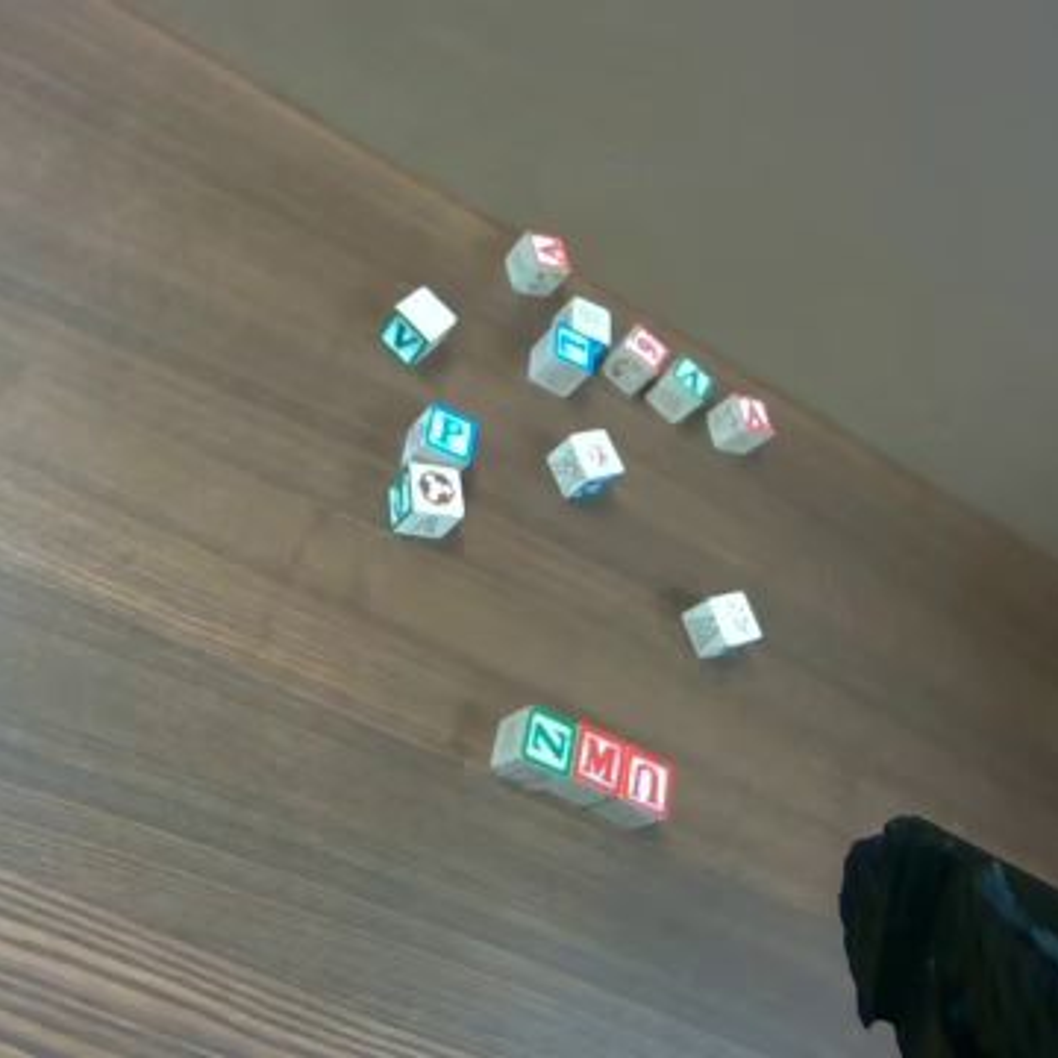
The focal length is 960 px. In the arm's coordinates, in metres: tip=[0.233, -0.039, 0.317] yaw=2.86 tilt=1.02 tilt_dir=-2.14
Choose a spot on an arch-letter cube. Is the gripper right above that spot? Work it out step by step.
Arch-letter cube: at (427, 486)
Spot straight below the gripper: (33, 997)
Error right in the image ≈ 0.148 m
Error up in the image ≈ 0.250 m
Image right, in the arm's axes = (cos(yaw), sin(yaw)) = (cos(2.86), sin(2.86)) = (-0.961, 0.278)
Image up, in the arm's axes = (-sin(yaw), cos(yaw)) = (-0.278, -0.961)
Move = error right × image right + error up × image up = 0.148 × (-0.961, 0.278) + 0.250 × (-0.278, -0.961) = (-0.212, -0.199) m
Goal = tip + move = (0.233, -0.039) + (-0.212, -0.199) = (0.021, -0.238) m
Length of the move = √((-0.212)² + (-0.199)²) = 0.291 m
Lined up (within 0.02 m)? 0.291 ≥ 0.02, so no
